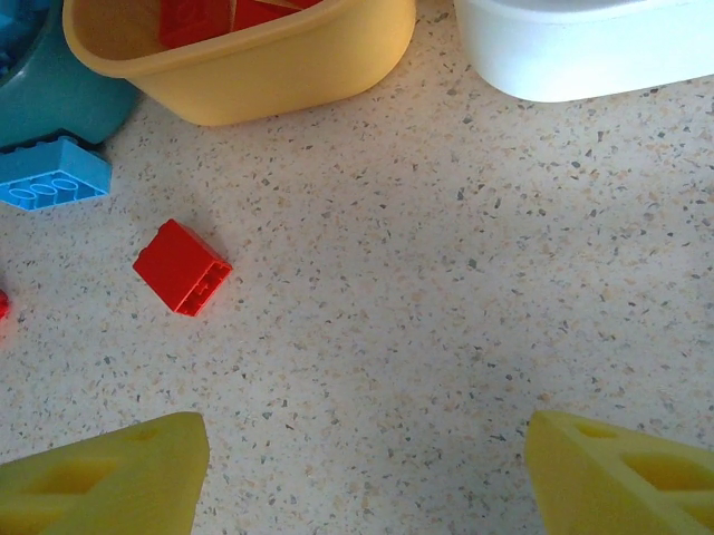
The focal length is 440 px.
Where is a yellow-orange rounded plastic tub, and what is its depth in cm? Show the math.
Position in the image: (320, 55)
Endpoints: (84, 62), (396, 62)
Size in pixels = 396 - 84 = 312 px
Actual size ≈ 13.7 cm
Distance = focal length * actual size / size in pixels = 440 * 13.7 / 312 = 19.3 cm
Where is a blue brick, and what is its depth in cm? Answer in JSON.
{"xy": [56, 173], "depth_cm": 23.7}
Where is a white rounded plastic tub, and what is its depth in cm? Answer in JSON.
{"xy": [541, 50], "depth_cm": 14.5}
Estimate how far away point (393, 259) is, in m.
0.193
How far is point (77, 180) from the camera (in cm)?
24.0
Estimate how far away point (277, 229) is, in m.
0.214
